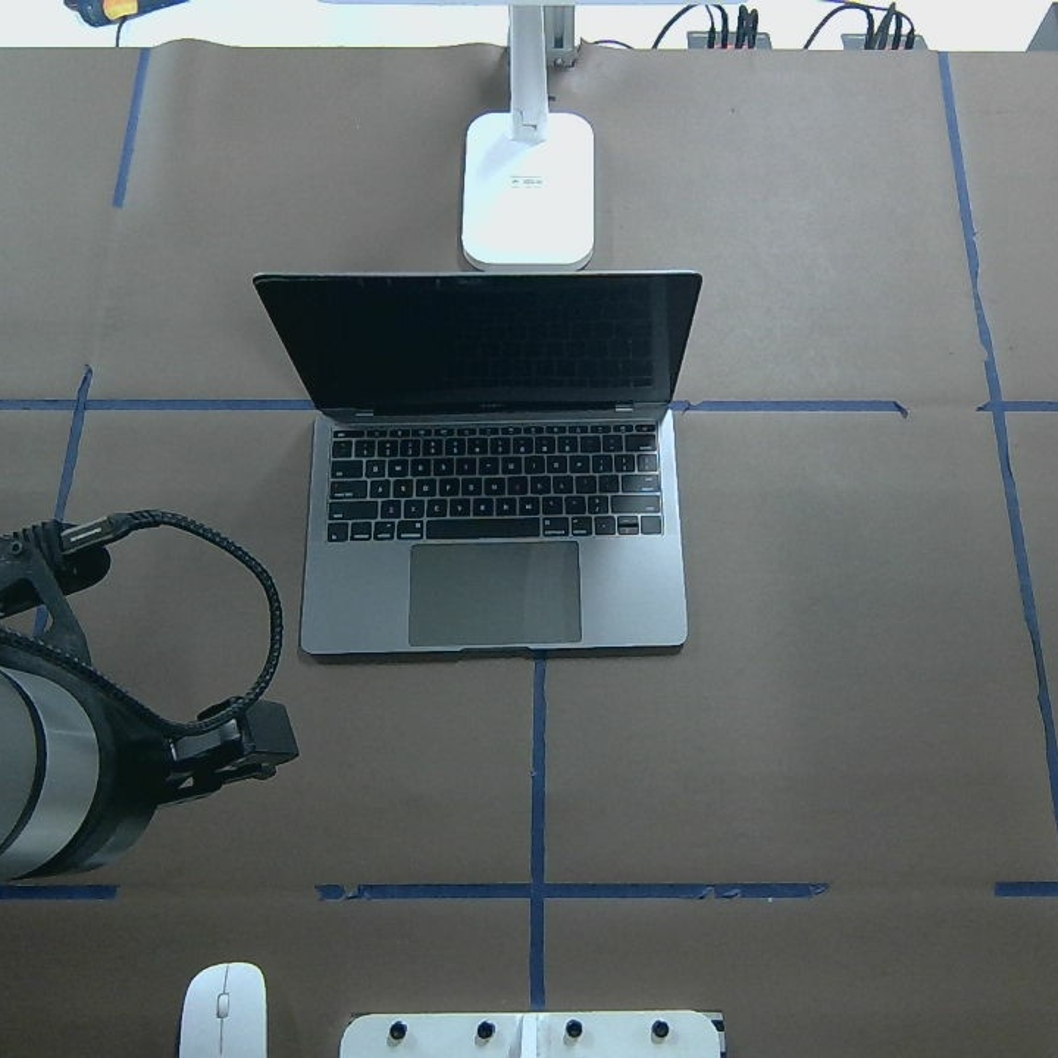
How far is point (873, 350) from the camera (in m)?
0.924
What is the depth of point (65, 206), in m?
0.970
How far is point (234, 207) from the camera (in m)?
0.971
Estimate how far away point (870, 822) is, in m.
0.775
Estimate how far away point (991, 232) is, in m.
0.969
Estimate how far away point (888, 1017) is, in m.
0.731
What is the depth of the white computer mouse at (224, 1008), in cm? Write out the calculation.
Actual size ≈ 5.9 cm
Edge pixels: (181, 1008), (268, 1008)
Size in the image = 268 - 181 = 87 px
Focal length ≈ 1030 px
Distance from the camera = focal length × actual size / size in the image = 1030 × 5.9 / 87 = 69.9 cm
